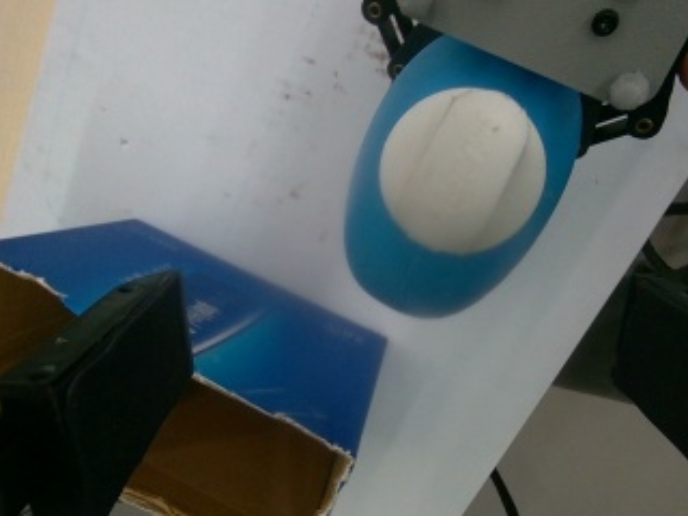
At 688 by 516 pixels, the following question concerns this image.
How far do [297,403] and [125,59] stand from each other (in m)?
0.317

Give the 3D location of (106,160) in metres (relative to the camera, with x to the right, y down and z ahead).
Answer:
(-0.207, -0.085, 0.408)

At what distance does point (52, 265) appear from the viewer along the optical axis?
0.914ft

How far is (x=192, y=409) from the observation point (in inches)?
14.13

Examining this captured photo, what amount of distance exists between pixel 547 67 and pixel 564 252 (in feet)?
0.991

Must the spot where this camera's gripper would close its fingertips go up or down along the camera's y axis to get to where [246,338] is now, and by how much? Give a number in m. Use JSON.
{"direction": "down", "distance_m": 0.043}

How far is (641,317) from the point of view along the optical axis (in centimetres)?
8.6

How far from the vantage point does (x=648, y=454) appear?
0.952 meters

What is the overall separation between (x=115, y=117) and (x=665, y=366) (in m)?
0.429

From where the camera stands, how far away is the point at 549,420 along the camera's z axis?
97.7cm

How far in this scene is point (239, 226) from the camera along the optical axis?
0.399m

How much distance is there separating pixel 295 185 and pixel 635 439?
37.97 inches

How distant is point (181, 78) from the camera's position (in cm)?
38.2

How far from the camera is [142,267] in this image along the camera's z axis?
1.076 ft

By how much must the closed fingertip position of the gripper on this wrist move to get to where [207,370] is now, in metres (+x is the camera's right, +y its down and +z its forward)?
(-0.084, 0.052, 0.136)

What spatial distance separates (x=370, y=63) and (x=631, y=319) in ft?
1.016

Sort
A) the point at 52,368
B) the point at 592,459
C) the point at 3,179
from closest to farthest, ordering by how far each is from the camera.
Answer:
the point at 52,368, the point at 3,179, the point at 592,459

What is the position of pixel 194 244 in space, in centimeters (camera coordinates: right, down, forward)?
(-13.0, -1.2, 40.9)

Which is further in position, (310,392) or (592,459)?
(592,459)

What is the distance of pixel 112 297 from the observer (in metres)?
0.085

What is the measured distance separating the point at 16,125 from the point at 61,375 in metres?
0.474

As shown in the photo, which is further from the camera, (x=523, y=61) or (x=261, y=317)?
(x=261, y=317)

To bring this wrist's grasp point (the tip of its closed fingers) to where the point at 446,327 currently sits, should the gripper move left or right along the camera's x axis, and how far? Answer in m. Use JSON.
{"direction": "right", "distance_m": 0.073}

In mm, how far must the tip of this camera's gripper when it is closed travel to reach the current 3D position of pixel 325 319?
270

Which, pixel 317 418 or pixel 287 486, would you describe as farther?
pixel 287 486

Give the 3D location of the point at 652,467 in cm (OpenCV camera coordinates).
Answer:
(64.6, 43.9, 95.6)

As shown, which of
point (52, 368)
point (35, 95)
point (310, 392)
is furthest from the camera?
point (35, 95)
